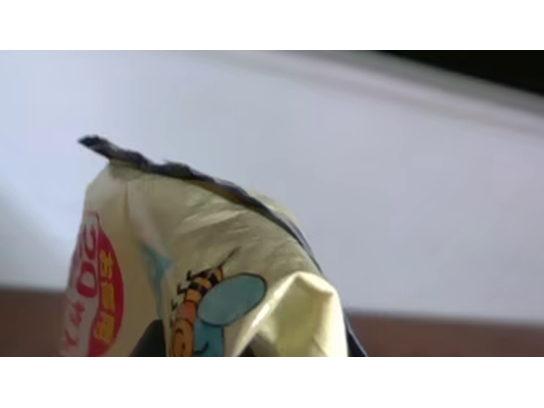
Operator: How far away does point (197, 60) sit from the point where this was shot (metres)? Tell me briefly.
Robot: 0.47 m or so.
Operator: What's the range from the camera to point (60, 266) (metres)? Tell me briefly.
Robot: Roughly 0.61 m.
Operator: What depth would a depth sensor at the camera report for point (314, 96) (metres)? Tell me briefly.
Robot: Looks like 0.54 m.
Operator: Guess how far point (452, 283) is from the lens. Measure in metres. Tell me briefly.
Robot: Around 0.87 m.
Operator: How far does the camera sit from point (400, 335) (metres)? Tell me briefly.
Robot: 0.86 m or so.
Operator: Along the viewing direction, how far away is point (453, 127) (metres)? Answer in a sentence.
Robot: It's about 0.62 m away.
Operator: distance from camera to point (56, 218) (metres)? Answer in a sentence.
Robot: It's roughly 0.56 m from the lens.
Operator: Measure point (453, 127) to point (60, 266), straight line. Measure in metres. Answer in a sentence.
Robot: It comes to 0.48 m.
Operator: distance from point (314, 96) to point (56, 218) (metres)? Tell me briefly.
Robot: Best guess: 0.31 m.
